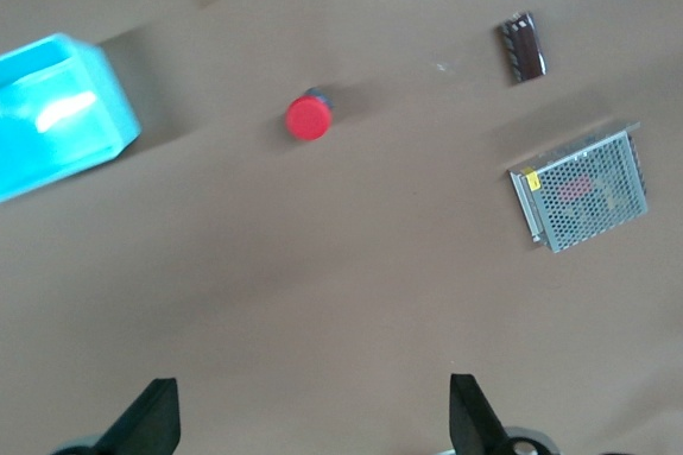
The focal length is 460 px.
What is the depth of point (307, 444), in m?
0.62
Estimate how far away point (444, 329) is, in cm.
57.3
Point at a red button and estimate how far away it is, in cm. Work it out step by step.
Pixel: (309, 118)
Opposite edges: (288, 132), (329, 103)
Apparent span = √((329 - 288)² + (132 - 103)²) = 50 px
Real span ≈ 4.4 cm
Distance from the camera = focal length × real span / apparent span = 460 × 4.4 / 50 = 40.5 cm
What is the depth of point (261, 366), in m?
0.58
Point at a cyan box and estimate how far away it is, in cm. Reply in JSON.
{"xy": [46, 120], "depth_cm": 46.9}
